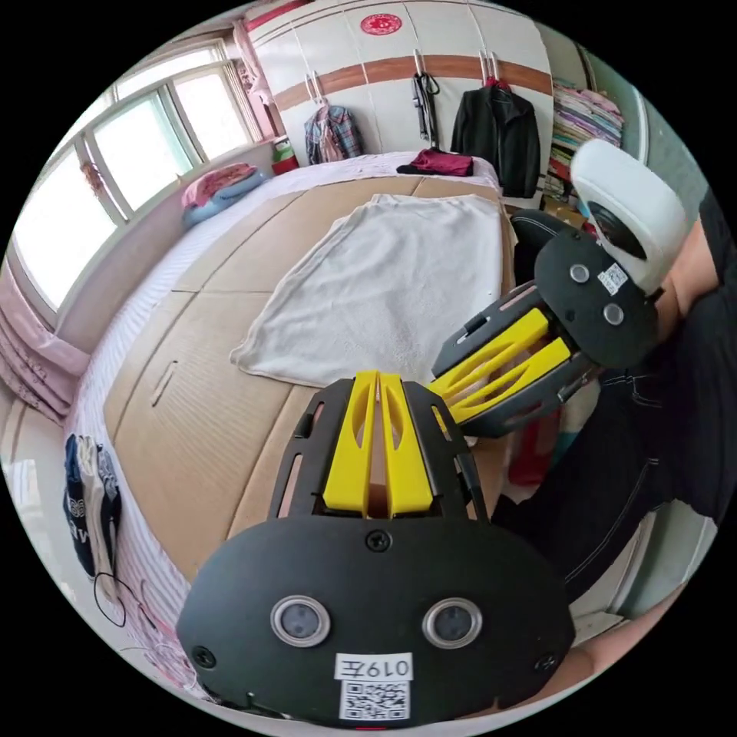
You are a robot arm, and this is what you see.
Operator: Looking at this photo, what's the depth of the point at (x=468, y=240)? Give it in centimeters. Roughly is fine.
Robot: Approx. 54 centimeters.
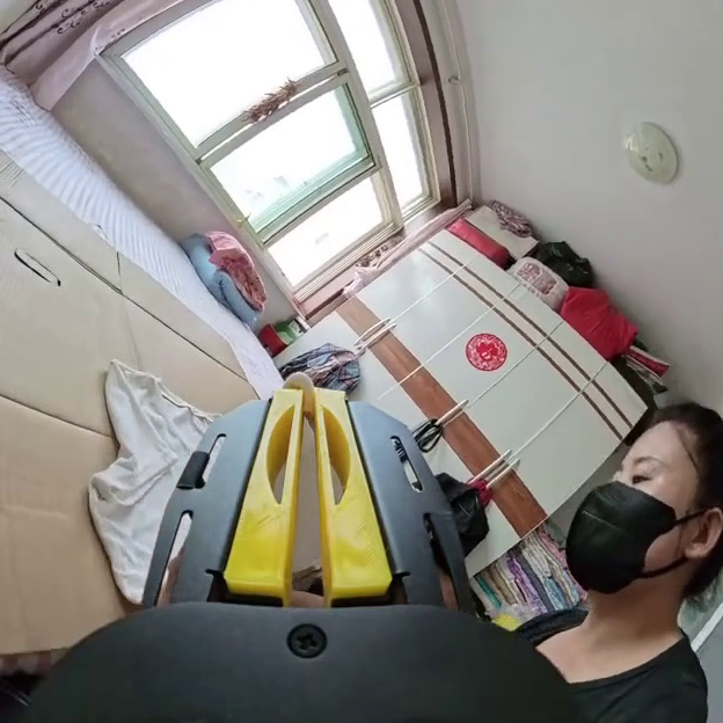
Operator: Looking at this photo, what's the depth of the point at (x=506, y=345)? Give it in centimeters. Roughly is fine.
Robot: Approx. 398 centimeters.
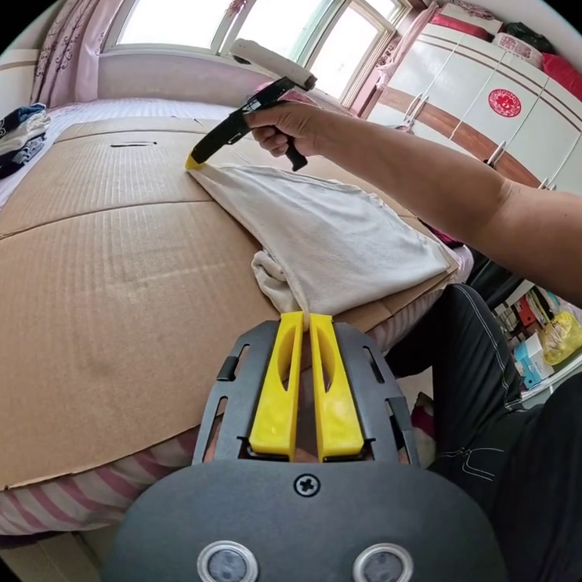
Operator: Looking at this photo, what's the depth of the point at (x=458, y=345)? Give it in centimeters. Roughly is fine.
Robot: Approx. 72 centimeters.
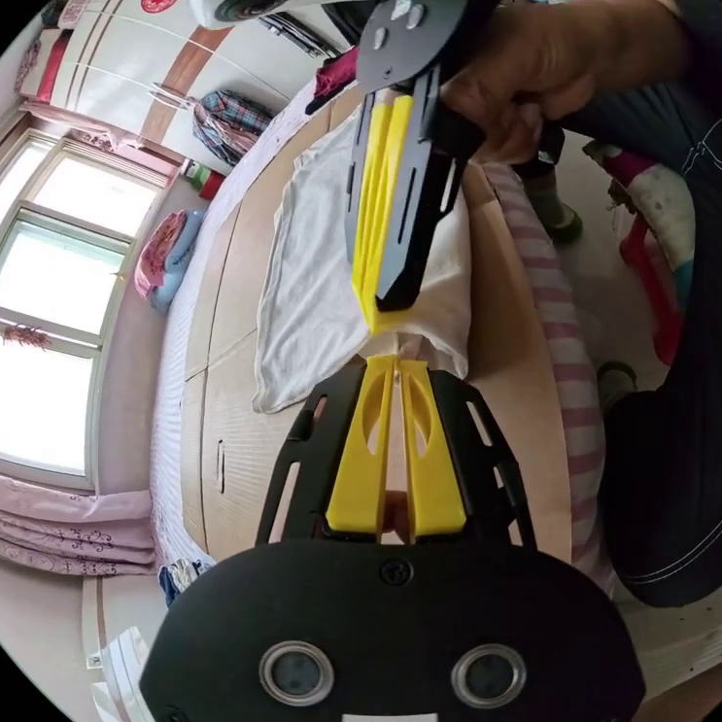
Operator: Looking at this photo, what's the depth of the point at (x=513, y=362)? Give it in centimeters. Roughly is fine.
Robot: Approx. 28 centimeters.
